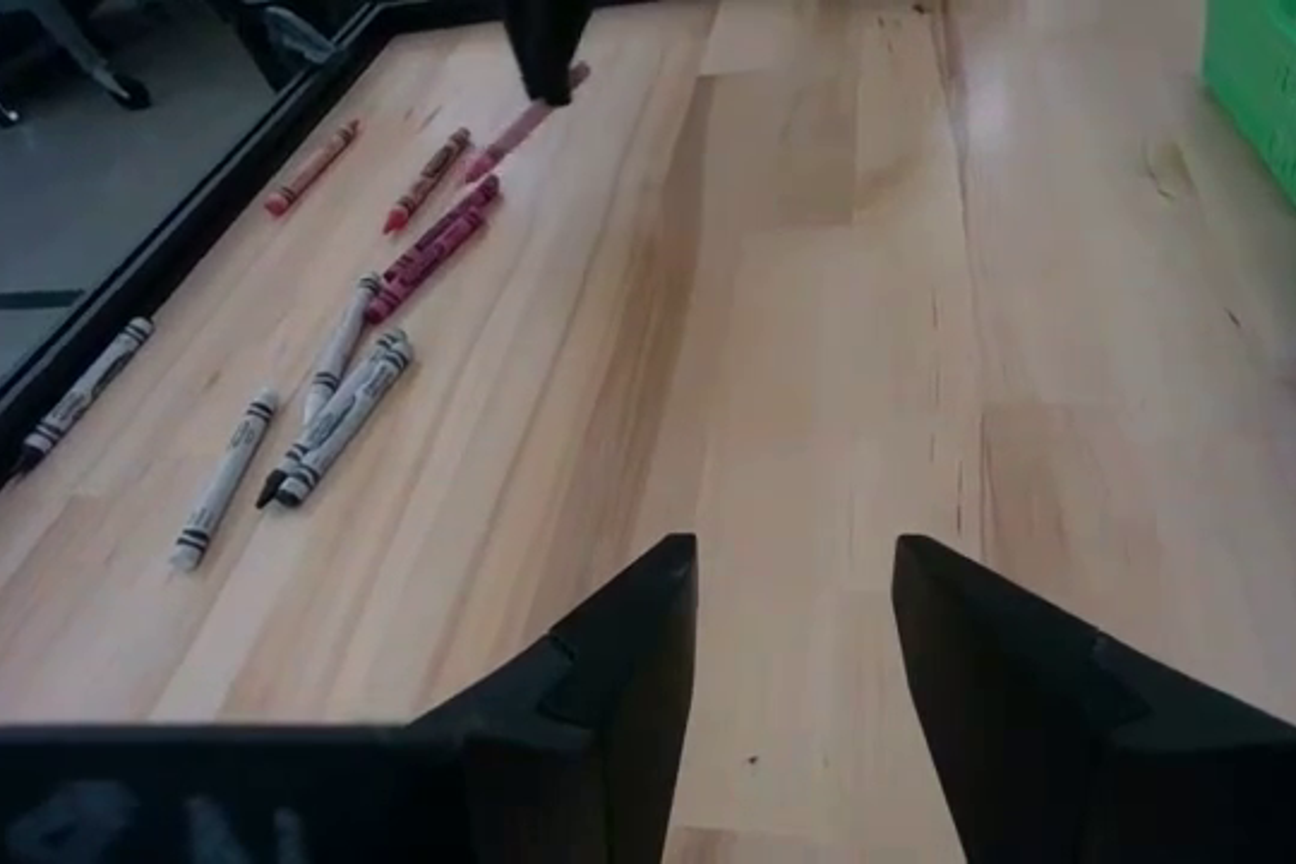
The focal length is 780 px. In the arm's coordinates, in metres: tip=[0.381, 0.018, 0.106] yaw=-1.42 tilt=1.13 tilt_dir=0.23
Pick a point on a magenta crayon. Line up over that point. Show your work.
Magenta crayon: at (481, 164)
Where the gripper would land: (856, 829)
Error right in the picture ≈ -0.165 m
Error up in the picture ≈ 0.335 m
Picture right, in the arm's axes = (cos(yaw), sin(yaw)) = (cos(-1.42), sin(-1.42)) = (0.150, -0.989)
Picture up, in the arm's axes = (-sin(yaw), cos(yaw)) = (0.989, 0.150)
Move = error right × picture right + error up × picture up = -0.165 × (0.150, -0.989) + 0.335 × (0.989, 0.150) = (0.307, 0.213) m
New position = tip + move = (0.381, 0.018) + (0.307, 0.213) = (0.688, 0.231) m
Distance to move = √(0.307² + 0.213²) = 0.374 m
Already lined up (within 0.02 m)? 0.374 ≥ 0.02, so no
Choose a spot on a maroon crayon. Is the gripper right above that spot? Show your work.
Maroon crayon: at (471, 224)
Where the gripper would land: (856, 829)
Error right in the picture ≈ -0.155 m
Error up in the picture ≈ 0.273 m
Picture right, in the arm's axes = (cos(yaw), sin(yaw)) = (cos(-1.42), sin(-1.42)) = (0.150, -0.989)
Picture up, in the arm's axes = (-sin(yaw), cos(yaw)) = (0.989, 0.150)
Move = error right × picture right + error up × picture up = -0.155 × (0.150, -0.989) + 0.273 × (0.989, 0.150) = (0.247, 0.194) m
New position = tip + move = (0.381, 0.018) + (0.247, 0.194) = (0.628, 0.212) m
Distance to move = √(0.247² + 0.194²) = 0.314 m
Lined up (within 0.02 m)? 0.314 ≥ 0.02, so no
